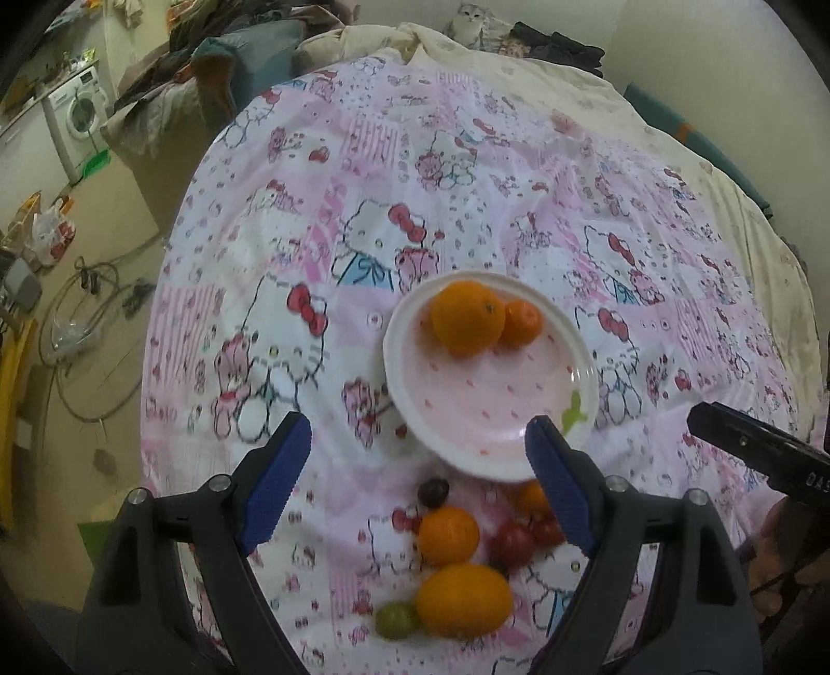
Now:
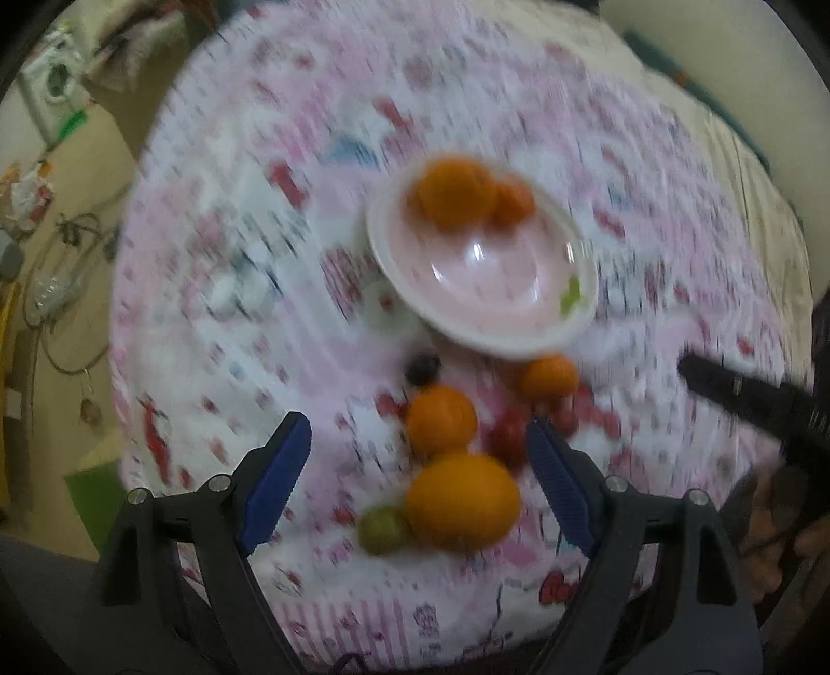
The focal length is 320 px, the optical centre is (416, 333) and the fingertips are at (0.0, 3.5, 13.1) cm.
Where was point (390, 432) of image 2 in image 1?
[404, 544]
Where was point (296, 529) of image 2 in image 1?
[321, 617]
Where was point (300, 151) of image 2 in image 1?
[316, 267]
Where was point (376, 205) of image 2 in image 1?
[391, 326]
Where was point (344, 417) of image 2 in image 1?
[364, 533]
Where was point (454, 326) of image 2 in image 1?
[461, 453]
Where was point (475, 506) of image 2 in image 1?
[476, 597]
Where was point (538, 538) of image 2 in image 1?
[530, 623]
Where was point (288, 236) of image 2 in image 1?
[308, 365]
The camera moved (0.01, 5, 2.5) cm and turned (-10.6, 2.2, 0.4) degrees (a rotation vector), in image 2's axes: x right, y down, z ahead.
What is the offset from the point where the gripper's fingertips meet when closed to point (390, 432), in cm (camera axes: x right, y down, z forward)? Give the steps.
Same point in image 1: (404, 544)
Lens distortion: too large to triangulate
Depth by eye ≈ 18.8 cm
Right of the camera ≈ -1.6 cm
Down from the camera ≈ 6.0 cm
From the fingertips = (right, down, depth) - fingertips = (-1.6, 6.0, 18.8) - (0.0, 3.5, 13.1) = (-1.6, 2.5, 5.7) cm
If I closed now, would that point be between the fingertips? no
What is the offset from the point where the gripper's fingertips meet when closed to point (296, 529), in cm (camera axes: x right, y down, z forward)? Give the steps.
Same point in image 1: (321, 617)
Lens distortion: too large to triangulate
Depth by eye ≈ 14.8 cm
Right of the camera ≈ -6.9 cm
Down from the camera ≈ 11.1 cm
From the fingertips = (right, down, depth) - fingertips = (-6.9, 11.1, 14.8) - (0.0, 3.5, 13.1) = (-6.9, 7.6, 1.7) cm
If I closed now, would that point be between the fingertips? no
